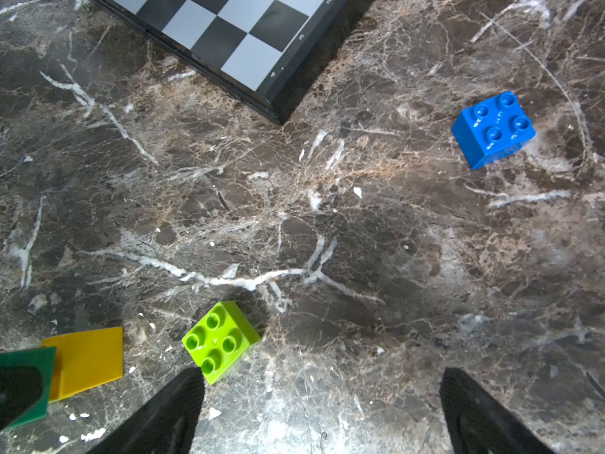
For the loose lime brick at (219, 339) versus the point at (161, 197), the deeper object is the point at (161, 197).
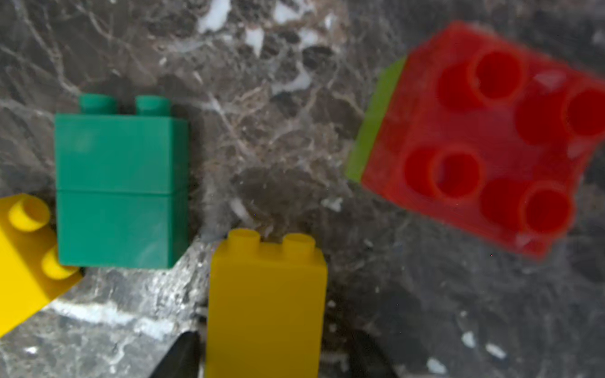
For the yellow lego brick at (266, 313) versus the point at (338, 355), the deeper object is the point at (338, 355).
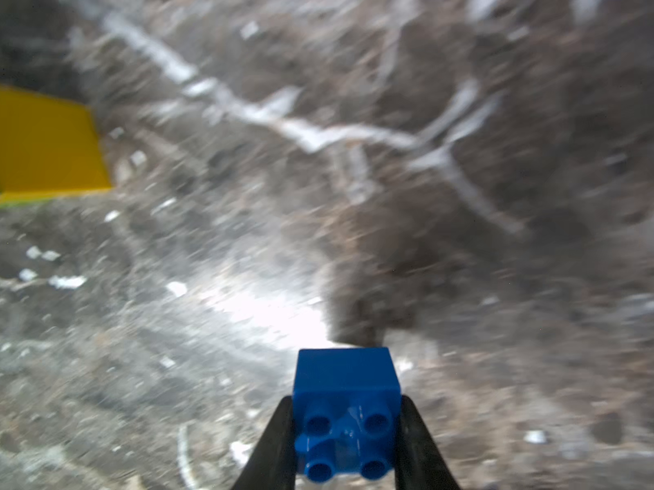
For the point at (417, 175) versus the small blue brick at (346, 415), the deeper object is the point at (417, 175).
